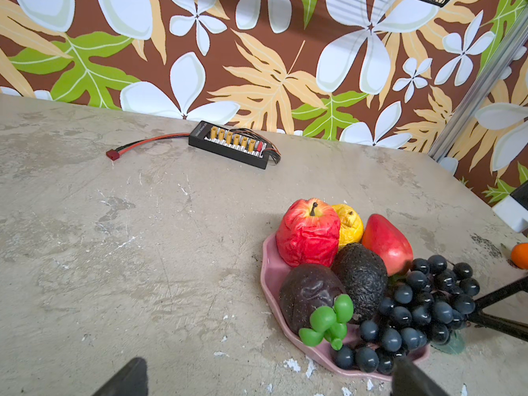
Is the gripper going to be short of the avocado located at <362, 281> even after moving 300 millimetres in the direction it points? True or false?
false
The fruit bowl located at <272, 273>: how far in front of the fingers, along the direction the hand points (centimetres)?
The fruit bowl located at <272, 273> is 17.0 centimetres ahead.
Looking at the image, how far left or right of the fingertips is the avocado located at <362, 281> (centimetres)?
My estimate is 8.8 centimetres right.
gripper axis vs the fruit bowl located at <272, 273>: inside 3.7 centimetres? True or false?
false
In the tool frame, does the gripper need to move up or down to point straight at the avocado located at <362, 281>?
In the gripper frame, the vertical direction toward the avocado located at <362, 281> is down.
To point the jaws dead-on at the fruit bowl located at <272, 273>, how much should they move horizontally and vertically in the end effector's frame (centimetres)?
Aligning the claw with the fruit bowl located at <272, 273> in the tool frame takes 0.3 centimetres right and 8.6 centimetres down.
